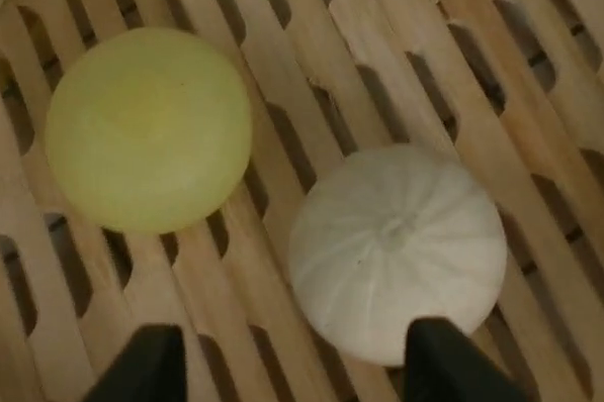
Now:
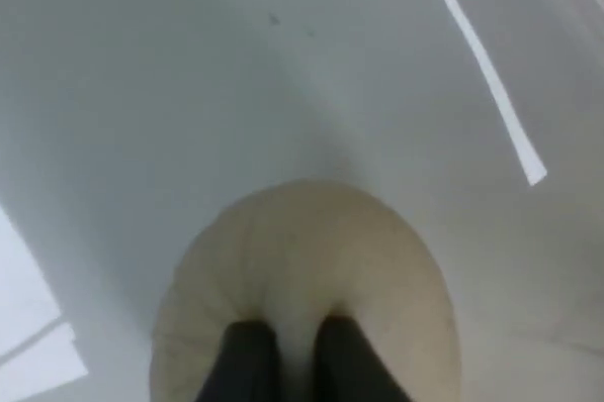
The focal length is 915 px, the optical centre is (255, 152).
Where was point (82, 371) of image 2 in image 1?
out of view
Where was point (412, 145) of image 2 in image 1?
out of view
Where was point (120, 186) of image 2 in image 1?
out of view
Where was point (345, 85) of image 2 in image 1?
out of view
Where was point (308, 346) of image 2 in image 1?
on the gripper
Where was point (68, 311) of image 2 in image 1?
out of view
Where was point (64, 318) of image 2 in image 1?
out of view
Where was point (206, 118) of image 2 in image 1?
out of view
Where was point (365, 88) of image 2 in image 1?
out of view
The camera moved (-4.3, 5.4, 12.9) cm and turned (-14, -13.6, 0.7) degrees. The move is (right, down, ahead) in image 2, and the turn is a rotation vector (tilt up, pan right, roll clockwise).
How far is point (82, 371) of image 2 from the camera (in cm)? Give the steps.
In image 1: out of view, so can't triangulate
Estimated depth: about 18.4 cm
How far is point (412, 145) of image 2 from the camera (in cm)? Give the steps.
In image 1: out of view, so can't triangulate
Estimated depth: about 16.2 cm
